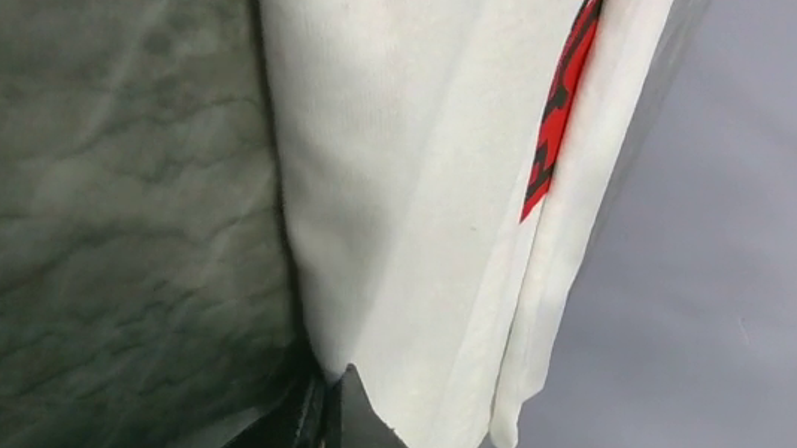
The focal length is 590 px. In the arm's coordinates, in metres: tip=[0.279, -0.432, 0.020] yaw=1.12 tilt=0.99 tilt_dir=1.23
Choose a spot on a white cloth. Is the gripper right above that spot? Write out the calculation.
White cloth: pixel (414, 50)
Going straight down, the gripper lands at: (317, 365)
Error right in the image ≈ 0.028 m
Error up in the image ≈ 0.073 m
Image right, in the arm's axes = (cos(yaw), sin(yaw)) = (cos(1.12), sin(1.12)) = (0.436, 0.900)
Image up, in the arm's axes = (-sin(yaw), cos(yaw)) = (-0.900, 0.436)
Move = error right × image right + error up × image up = 0.028 × (0.436, 0.900) + 0.073 × (-0.900, 0.436) = (-0.053, 0.057) m
New position = tip + move = (0.279, -0.432) + (-0.053, 0.057) = (0.226, -0.375) m
Length of the move = √((-0.053)² + 0.057²) = 0.078 m
Lined up (within 0.02 m)? 0.078 ≥ 0.02, so no
